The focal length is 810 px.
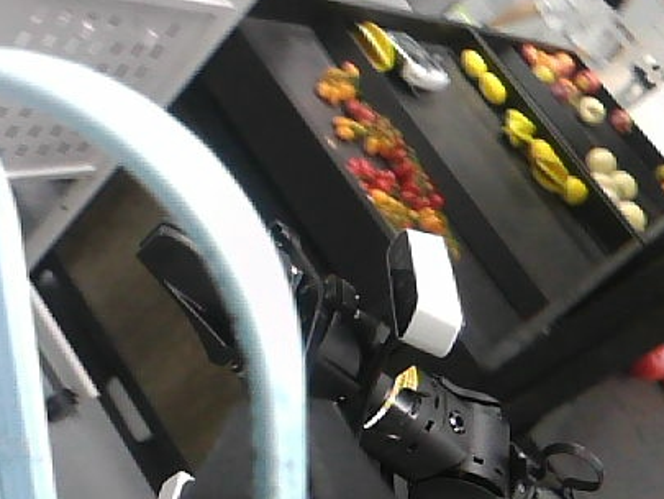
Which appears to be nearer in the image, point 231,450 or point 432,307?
point 231,450

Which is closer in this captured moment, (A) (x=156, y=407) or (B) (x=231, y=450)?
(B) (x=231, y=450)

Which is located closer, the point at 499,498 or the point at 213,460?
the point at 213,460

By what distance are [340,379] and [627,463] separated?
46.92 inches

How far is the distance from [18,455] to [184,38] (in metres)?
0.823

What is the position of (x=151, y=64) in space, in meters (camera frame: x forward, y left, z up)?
(1.012, 0.227, 0.233)

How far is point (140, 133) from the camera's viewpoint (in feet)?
0.332

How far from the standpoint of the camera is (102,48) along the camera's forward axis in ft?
3.101

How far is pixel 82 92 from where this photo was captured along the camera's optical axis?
10.7 centimetres

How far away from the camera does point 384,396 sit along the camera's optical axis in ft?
1.466

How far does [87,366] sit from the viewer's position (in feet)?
4.974

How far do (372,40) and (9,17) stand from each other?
91.5 cm

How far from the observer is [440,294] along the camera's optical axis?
43.5cm

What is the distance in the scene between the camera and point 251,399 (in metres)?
0.095

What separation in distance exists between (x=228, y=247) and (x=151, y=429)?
1.438 m

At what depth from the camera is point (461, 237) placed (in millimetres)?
1487

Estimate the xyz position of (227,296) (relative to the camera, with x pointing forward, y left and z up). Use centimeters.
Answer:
(9.4, 1.2, -0.5)

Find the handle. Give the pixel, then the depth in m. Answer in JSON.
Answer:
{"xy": [187, 224], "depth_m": 0.095}
